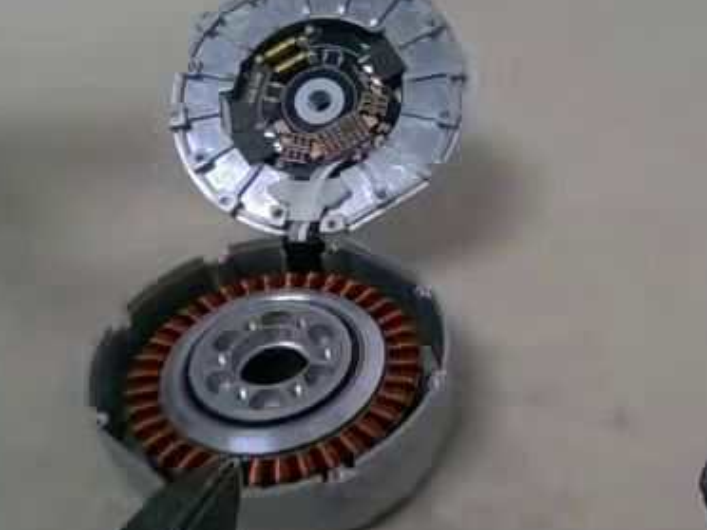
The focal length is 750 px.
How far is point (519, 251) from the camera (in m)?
0.231
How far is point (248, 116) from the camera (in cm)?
21.4
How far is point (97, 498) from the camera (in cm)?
18.9
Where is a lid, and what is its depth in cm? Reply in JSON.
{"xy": [318, 92], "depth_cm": 21.4}
